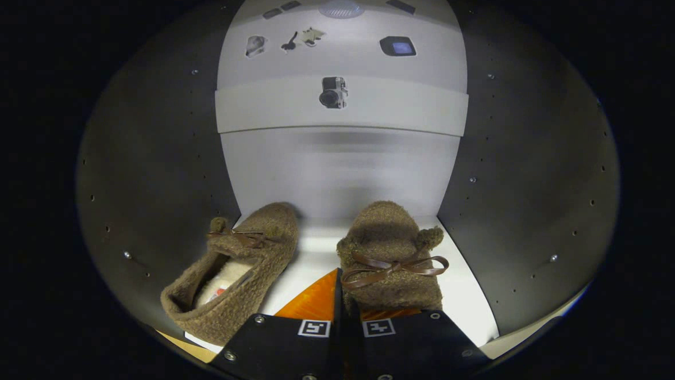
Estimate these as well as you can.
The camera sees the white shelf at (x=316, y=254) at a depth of 23.2 centimeters.
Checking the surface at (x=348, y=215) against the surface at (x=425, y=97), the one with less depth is the surface at (x=425, y=97).
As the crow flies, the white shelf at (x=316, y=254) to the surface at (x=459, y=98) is 30.7 centimeters.
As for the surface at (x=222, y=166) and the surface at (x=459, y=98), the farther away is the surface at (x=222, y=166).
